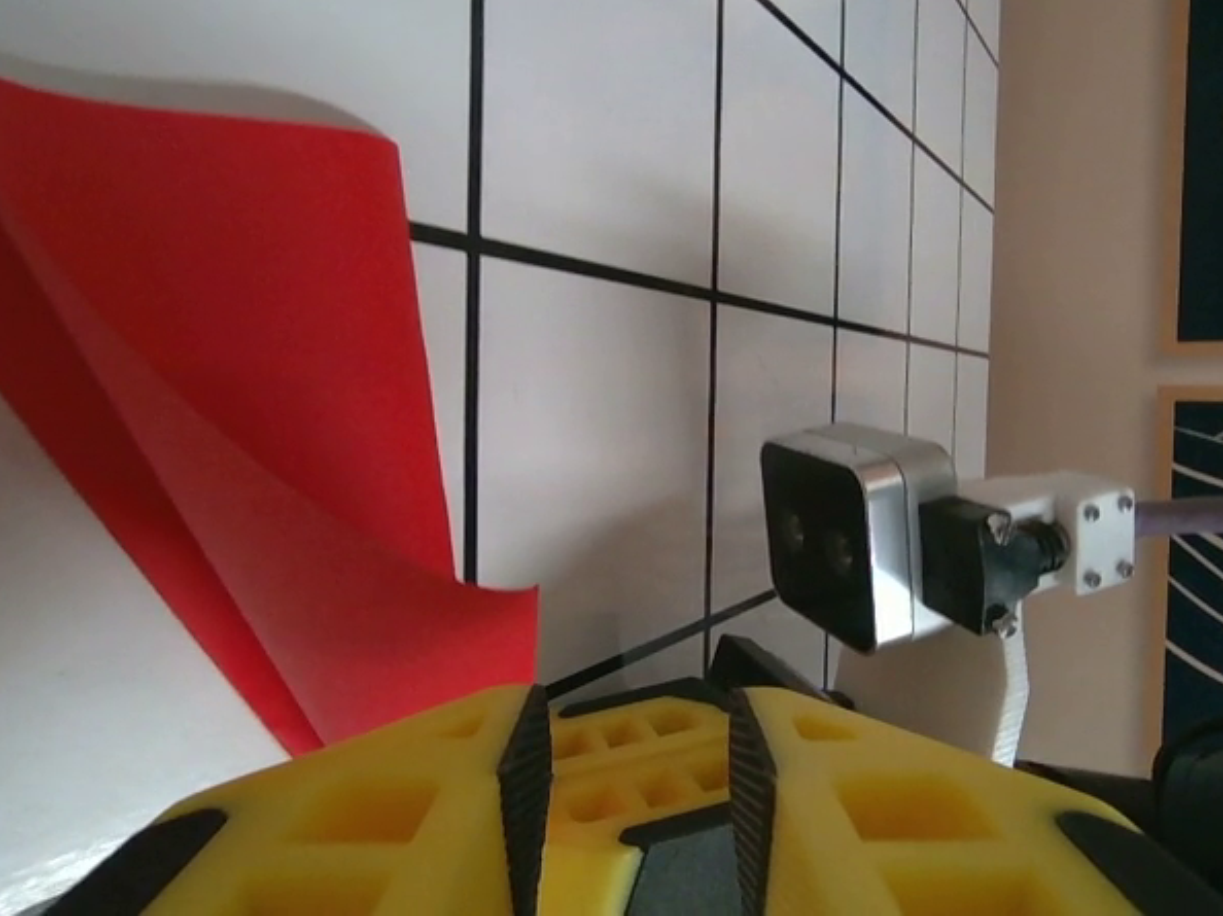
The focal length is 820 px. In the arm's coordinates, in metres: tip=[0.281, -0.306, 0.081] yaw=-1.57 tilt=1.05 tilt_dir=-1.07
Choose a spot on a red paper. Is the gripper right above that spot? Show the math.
Red paper: pixel (194, 293)
Spot straight below the gripper: (281, 629)
Error right in the picture ≈ -0.014 m
Error up in the picture ≈ 0.053 m
Picture right, in the arm's axes = (cos(yaw), sin(yaw)) = (cos(-1.57), sin(-1.57)) = (0.001, -1.000)
Picture up, in the arm's axes = (-sin(yaw), cos(yaw)) = (1.000, 0.001)
Move = error right × picture right + error up × picture up = -0.014 × (0.001, -1.000) + 0.053 × (1.000, 0.001) = (0.053, 0.014) m
New position = tip + move = (0.281, -0.306) + (0.053, 0.014) = (0.334, -0.292) m
Length of the move = √(0.053² + 0.014²) = 0.055 m
Lined up (within 0.02 m)? 0.055 ≥ 0.02, so no
